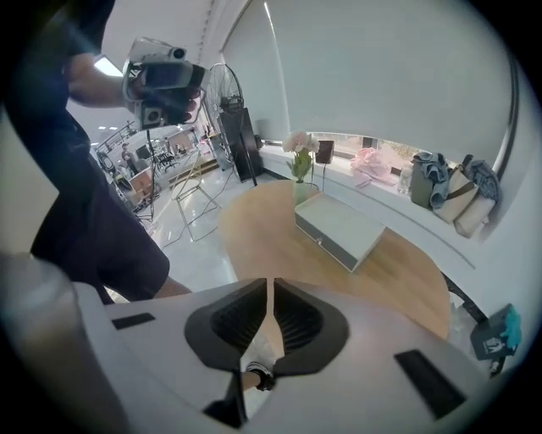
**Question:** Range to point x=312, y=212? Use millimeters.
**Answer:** 399 mm.

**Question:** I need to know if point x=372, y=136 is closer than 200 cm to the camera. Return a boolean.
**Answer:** true

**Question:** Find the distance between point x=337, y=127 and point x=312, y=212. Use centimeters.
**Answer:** Around 94.5 cm.

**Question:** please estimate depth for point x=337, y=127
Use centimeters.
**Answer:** Around 86.5 cm.

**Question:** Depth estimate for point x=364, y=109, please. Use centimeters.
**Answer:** Somewhere near 61.8 cm.

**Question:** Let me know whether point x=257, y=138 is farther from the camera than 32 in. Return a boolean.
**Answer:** true

